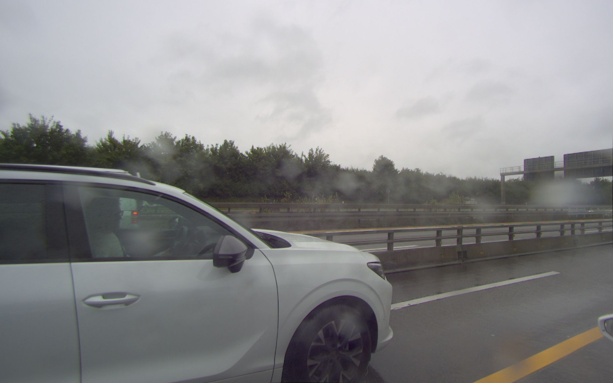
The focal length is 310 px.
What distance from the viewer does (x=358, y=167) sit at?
169 ft

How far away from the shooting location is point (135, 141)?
112 ft

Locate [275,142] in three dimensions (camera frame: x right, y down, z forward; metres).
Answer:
(-4.64, -6.76, 43.03)

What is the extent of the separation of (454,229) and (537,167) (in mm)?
63957

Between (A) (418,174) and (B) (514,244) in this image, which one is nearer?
(B) (514,244)

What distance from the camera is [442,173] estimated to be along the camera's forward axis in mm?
58813

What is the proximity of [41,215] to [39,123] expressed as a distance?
36551 millimetres

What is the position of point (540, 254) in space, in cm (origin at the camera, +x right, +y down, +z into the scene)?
(685, 173, 931)

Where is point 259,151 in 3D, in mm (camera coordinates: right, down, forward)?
(-6445, -5263, 40708)

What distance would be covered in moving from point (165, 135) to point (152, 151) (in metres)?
2.14

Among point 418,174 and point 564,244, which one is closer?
point 564,244

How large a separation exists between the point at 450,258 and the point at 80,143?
35.1 meters

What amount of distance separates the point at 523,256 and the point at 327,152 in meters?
39.2

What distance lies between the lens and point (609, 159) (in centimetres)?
4901

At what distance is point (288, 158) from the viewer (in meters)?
41.3

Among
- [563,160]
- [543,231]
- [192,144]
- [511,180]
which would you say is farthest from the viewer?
[511,180]

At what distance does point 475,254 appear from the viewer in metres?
7.75

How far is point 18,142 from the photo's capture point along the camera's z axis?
2820 centimetres

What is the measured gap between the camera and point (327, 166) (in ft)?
147

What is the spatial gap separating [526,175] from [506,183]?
7.68 meters

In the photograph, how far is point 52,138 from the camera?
96.7ft

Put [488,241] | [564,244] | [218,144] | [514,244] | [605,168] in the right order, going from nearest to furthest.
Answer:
[488,241]
[514,244]
[564,244]
[218,144]
[605,168]
